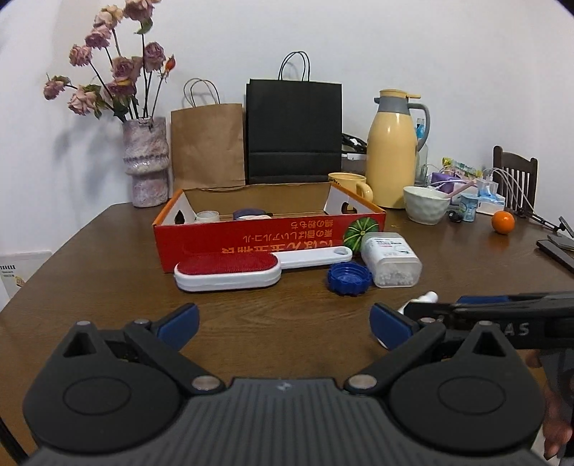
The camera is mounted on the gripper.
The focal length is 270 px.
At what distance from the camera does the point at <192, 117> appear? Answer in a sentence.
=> From where the picture was taken, the point at <192, 117> is about 0.644 m away.
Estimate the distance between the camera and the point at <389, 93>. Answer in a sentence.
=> Judging by eye, the point at <389, 93> is 0.568 m from the camera.
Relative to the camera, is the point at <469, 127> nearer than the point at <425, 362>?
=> no
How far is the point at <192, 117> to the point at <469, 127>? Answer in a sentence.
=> The straight-line distance between the point at <192, 117> and the point at <469, 127> is 1.050 m.
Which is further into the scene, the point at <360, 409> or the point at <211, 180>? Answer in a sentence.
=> Comparing the point at <211, 180> and the point at <360, 409>, the more distant object is the point at <211, 180>.
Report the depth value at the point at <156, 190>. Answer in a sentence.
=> The point at <156, 190> appears at a camera distance of 0.650 m.
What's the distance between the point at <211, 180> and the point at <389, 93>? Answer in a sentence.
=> From the point at <211, 180> to the point at <389, 93> it is 0.522 m.
